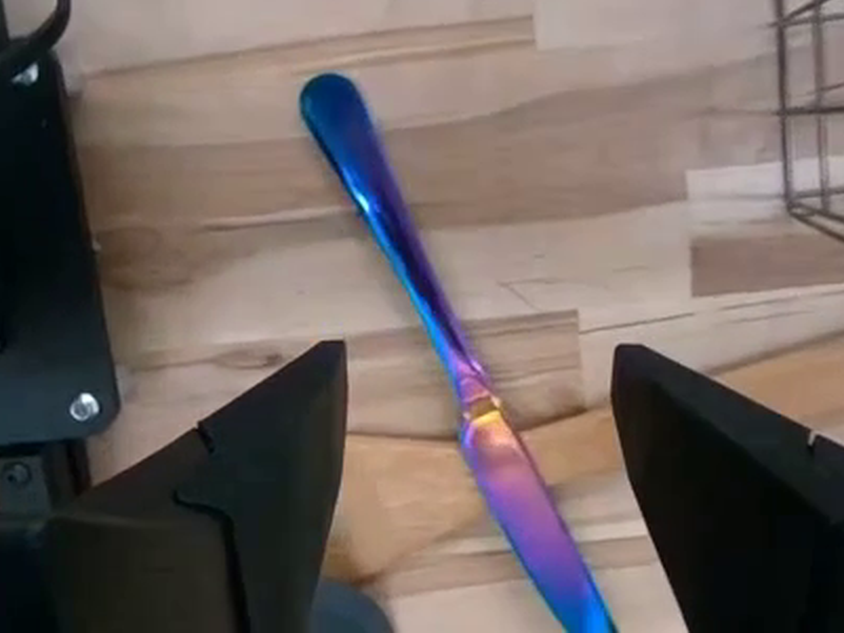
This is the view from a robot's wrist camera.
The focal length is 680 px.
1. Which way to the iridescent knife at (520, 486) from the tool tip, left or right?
right
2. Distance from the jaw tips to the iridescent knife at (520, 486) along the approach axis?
110mm
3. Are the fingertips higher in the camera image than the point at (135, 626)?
yes
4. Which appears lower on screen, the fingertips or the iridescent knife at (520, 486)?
the iridescent knife at (520, 486)
